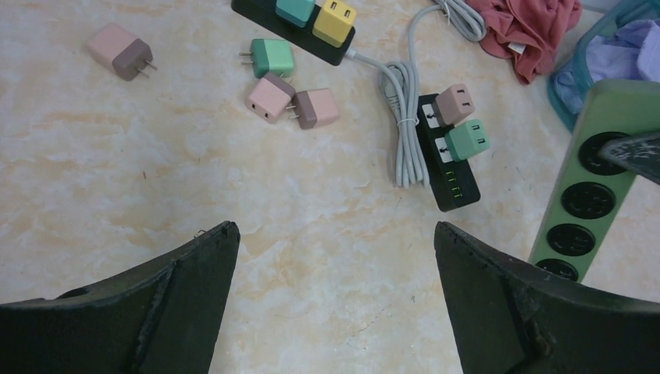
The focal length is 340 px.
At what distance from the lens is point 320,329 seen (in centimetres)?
36.5

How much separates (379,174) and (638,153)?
256 millimetres

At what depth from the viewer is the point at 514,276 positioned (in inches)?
3.40

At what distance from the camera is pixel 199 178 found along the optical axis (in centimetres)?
36.3

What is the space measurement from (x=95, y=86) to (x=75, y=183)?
0.351ft

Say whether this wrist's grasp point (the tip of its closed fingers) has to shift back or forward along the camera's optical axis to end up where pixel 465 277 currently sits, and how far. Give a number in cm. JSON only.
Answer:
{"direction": "back", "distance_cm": 3.5}

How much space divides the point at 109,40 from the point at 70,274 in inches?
9.27

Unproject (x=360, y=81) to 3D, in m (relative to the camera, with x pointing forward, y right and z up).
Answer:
(0.465, 0.035, 0.146)

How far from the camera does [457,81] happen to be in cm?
52.7

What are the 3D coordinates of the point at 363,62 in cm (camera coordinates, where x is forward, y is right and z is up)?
(47.6, 4.0, 17.6)

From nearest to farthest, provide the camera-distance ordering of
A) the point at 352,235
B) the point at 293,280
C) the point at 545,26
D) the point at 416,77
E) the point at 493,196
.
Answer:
the point at 293,280 < the point at 352,235 < the point at 416,77 < the point at 493,196 < the point at 545,26

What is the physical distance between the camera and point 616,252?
21.62 inches

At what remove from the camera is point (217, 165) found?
372mm

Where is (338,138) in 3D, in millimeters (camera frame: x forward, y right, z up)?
(432, 3, 62)

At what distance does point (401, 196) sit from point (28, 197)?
1.293 ft

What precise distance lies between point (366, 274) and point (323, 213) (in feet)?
0.288

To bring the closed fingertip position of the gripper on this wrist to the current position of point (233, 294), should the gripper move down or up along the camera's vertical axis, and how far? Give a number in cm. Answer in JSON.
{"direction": "down", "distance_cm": 9.2}

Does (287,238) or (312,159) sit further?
(312,159)

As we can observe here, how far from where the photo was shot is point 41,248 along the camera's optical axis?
11.90 inches

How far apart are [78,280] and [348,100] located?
35.5 centimetres

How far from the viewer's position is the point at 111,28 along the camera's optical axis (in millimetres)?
348

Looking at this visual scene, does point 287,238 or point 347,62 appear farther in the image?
point 347,62

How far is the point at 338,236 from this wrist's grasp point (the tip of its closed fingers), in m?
0.252

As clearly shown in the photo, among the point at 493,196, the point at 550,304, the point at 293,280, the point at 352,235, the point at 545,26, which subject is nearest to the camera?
the point at 550,304

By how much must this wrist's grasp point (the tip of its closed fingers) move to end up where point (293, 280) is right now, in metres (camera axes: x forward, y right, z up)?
(0.219, -0.046, -0.083)

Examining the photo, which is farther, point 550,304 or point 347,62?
point 347,62

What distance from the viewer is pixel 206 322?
113 millimetres
